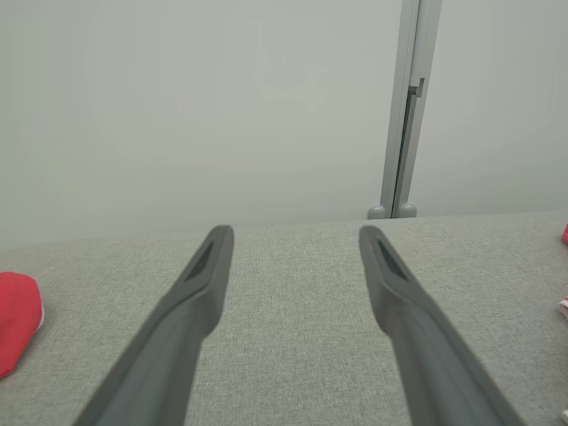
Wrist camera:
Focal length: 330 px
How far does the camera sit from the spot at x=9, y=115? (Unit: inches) 23.9 inches
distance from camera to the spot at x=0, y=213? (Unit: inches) 27.5 inches
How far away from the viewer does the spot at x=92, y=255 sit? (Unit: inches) 14.9 inches
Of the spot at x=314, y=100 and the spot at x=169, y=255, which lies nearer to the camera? the spot at x=169, y=255
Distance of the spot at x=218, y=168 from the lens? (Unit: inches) 25.9 inches
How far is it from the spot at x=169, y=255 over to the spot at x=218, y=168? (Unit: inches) 12.8 inches
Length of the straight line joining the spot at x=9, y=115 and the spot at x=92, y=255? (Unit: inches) 16.9 inches
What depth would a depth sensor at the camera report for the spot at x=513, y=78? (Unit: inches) 22.9 inches
